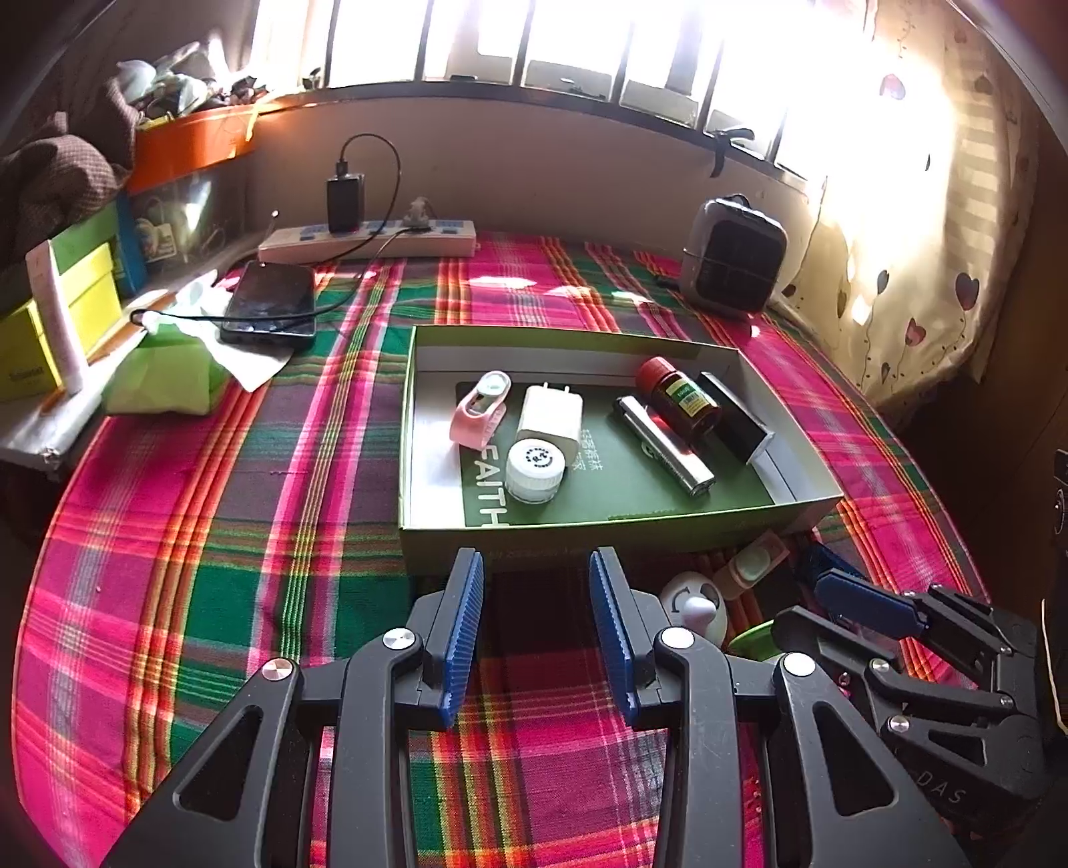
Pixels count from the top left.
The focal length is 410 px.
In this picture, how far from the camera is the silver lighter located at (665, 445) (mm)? Depth: 228 mm.
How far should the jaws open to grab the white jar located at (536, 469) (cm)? The white jar located at (536, 469): about 2.6 cm.
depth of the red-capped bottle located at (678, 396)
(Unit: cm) 23.7 cm or so.
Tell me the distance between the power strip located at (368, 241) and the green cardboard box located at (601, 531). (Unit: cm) Just about 39.1 cm.
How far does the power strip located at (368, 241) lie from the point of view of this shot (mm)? It's 371 mm away.
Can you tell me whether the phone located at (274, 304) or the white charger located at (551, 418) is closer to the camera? It looks like the white charger is nearer.
